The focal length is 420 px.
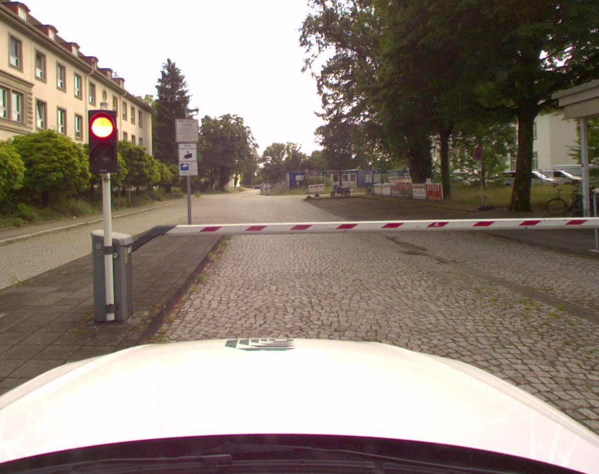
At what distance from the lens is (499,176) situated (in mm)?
42503

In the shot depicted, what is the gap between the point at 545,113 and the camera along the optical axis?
20.7 meters

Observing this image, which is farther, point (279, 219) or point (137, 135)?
point (137, 135)

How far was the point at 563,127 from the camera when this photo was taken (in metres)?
52.2

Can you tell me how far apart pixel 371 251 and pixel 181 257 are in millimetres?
4654

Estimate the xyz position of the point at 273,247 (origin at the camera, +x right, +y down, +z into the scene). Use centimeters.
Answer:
(-71, 23, 1055)

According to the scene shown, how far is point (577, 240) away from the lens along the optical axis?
33.6 feet

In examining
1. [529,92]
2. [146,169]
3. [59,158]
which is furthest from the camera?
[146,169]

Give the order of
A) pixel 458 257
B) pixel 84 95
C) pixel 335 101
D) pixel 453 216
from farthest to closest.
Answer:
1. pixel 335 101
2. pixel 84 95
3. pixel 453 216
4. pixel 458 257

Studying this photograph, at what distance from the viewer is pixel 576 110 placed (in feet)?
39.9

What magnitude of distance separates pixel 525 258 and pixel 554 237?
2.25 metres

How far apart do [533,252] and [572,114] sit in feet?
17.6

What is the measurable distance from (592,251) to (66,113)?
3347cm

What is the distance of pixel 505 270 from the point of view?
26.6 ft

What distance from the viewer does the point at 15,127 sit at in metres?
23.5

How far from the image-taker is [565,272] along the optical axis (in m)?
7.73

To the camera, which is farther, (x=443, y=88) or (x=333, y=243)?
(x=443, y=88)

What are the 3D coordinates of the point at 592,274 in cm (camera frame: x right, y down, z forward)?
(465, 53, 745)

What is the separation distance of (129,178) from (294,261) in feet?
83.4

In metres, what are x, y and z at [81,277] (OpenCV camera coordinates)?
(-3.38, 0.60, 6.21)

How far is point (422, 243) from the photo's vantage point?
12.0 meters

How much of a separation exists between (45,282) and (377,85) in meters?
14.6
